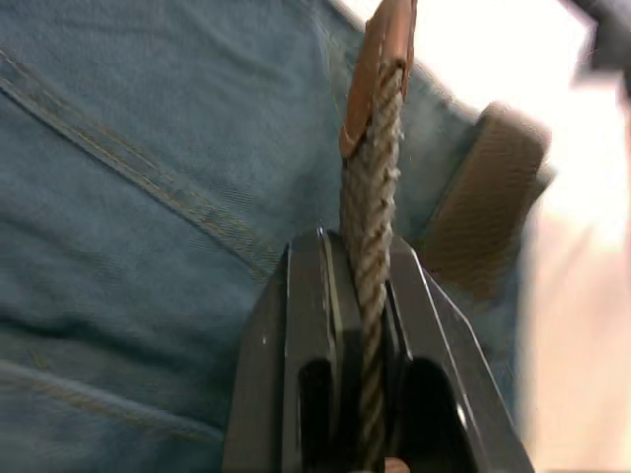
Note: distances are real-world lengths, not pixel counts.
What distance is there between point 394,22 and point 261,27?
0.139m

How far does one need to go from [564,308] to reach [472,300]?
11.8cm

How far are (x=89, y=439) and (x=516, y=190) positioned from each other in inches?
7.14

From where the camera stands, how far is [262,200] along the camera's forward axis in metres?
0.148

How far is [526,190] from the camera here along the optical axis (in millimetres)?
177

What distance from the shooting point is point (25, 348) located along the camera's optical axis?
9.7cm

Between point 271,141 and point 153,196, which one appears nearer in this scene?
point 153,196

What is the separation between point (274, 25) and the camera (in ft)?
0.646

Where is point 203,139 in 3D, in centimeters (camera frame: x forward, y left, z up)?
(14.8, 4.2, 3.6)

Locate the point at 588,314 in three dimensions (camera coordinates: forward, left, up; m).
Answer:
(0.235, -0.169, -0.050)

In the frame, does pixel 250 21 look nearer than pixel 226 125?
No

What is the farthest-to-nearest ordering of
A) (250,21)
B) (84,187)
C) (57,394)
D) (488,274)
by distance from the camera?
(250,21)
(488,274)
(84,187)
(57,394)

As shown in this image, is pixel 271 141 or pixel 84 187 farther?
pixel 271 141

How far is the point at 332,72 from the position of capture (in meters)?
0.202

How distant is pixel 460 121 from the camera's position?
0.208 meters

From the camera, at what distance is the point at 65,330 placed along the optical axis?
4.02 inches

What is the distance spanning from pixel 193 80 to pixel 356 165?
0.363 ft

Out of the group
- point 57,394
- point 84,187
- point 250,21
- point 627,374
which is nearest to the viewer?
point 57,394

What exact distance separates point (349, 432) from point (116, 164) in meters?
0.111

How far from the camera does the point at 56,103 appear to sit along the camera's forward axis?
0.126 meters

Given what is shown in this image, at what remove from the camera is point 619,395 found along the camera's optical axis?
8.50 inches

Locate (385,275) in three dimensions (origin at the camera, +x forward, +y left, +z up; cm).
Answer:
(6.4, -1.2, -0.7)

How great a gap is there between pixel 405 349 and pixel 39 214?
109mm
